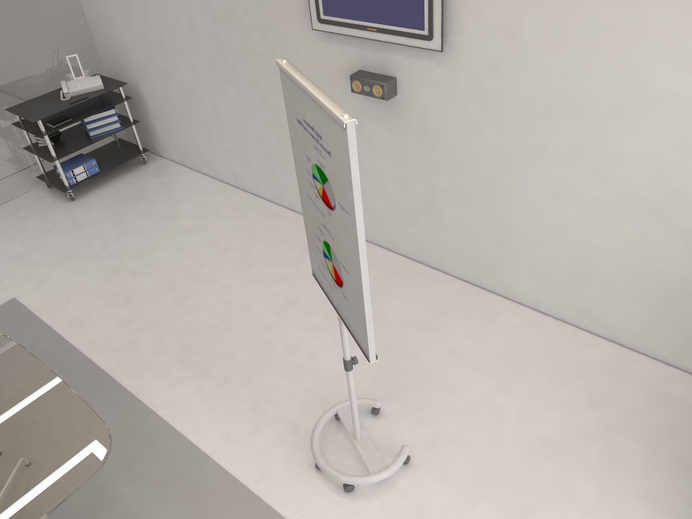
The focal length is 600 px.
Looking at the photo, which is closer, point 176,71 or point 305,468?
point 305,468

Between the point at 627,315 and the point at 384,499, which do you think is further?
the point at 627,315

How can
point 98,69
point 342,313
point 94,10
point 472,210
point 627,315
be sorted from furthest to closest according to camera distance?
point 98,69 → point 94,10 → point 472,210 → point 627,315 → point 342,313

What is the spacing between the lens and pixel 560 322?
3.95 m

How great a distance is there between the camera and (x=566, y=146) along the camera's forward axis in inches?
129

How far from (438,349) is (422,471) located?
885 mm

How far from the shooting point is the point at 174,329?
424 cm

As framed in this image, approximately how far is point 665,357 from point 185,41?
4321mm

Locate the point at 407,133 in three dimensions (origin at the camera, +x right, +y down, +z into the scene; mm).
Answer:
(410, -836, 3974)

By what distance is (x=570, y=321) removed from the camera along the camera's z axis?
12.8 ft

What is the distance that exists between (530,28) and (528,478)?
231 centimetres

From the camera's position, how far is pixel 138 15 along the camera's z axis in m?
5.30

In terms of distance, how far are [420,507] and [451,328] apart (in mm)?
1296

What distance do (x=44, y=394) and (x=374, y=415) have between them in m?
1.74

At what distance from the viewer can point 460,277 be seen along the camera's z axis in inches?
172

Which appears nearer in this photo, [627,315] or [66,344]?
[627,315]

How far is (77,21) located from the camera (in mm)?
5863

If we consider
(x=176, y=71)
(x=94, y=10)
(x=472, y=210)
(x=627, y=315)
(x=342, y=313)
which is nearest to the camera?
(x=342, y=313)

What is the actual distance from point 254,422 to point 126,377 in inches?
39.0

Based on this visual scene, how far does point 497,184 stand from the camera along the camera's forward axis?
372cm

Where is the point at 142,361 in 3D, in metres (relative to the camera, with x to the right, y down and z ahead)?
(-1.36, 0.69, 4.01)

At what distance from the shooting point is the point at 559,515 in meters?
2.92

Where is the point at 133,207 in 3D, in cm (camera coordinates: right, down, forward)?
(-200, -49, 563)
